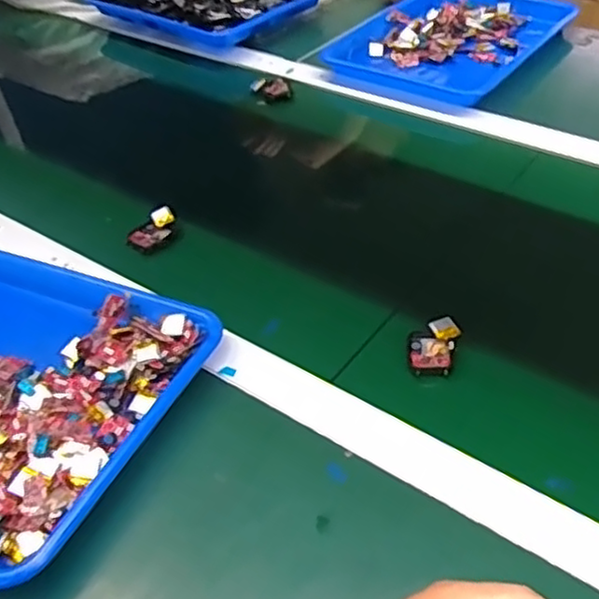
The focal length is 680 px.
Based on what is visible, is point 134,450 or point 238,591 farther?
point 134,450

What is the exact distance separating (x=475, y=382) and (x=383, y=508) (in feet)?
0.422

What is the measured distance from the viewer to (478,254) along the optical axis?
1.011 meters

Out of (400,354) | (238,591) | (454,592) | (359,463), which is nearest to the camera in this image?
(454,592)

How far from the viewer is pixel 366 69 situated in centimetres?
90.8

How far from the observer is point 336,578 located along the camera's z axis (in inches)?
16.95

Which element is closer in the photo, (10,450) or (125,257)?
(10,450)

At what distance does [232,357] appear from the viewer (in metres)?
0.566

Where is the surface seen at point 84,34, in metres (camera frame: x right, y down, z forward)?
(-0.363, -0.455, 1.236)

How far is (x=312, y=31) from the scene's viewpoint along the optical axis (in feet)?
3.388

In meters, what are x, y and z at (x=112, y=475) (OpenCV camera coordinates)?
(-0.125, 0.120, 0.480)

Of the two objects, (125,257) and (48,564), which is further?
(125,257)

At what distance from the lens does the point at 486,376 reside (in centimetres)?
51.6

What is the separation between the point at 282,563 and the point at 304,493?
0.162 ft

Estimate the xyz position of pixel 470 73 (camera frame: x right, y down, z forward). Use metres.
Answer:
(0.220, -0.287, 0.858)

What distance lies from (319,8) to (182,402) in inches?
29.34

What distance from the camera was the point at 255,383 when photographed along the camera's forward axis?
546 millimetres

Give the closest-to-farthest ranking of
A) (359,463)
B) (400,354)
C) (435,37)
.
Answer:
(359,463) < (400,354) < (435,37)

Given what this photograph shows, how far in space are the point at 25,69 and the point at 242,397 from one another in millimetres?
1003

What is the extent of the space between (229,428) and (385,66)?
59.1 centimetres

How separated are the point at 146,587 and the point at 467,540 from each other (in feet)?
0.676

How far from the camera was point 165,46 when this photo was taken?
104.3cm

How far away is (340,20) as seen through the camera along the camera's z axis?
105.8 centimetres
